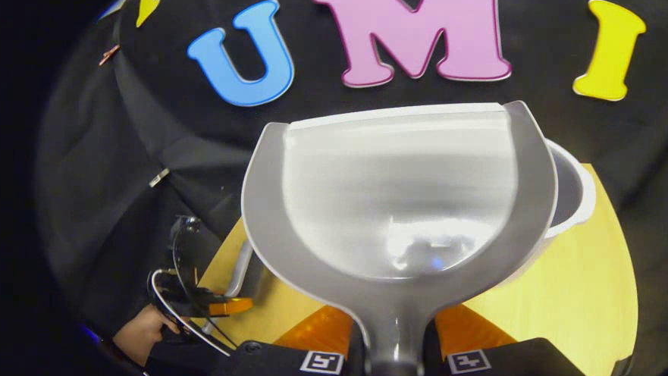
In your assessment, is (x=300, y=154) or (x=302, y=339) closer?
(x=302, y=339)

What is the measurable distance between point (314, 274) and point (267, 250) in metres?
0.029

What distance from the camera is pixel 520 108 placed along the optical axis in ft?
0.391

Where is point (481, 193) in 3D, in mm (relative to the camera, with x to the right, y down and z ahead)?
(88, 4, 127)

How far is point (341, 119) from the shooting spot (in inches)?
6.65

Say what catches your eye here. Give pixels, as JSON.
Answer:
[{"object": "garbage bin", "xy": [570, 190]}]

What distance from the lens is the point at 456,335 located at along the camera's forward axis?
0.238 feet

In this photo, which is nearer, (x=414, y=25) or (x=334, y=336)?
(x=334, y=336)

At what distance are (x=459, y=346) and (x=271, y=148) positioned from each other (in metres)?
0.174

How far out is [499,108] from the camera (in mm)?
130

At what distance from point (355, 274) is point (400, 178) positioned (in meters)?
0.073

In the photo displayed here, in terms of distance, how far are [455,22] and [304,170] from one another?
0.350 m

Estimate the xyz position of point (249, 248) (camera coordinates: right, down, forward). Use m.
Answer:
(-0.160, 0.123, 0.419)

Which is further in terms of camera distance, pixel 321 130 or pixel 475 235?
pixel 321 130

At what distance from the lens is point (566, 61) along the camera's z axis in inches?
8.32

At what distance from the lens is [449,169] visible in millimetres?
137

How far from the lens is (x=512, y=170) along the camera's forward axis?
121mm

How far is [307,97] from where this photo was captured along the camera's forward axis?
0.517m
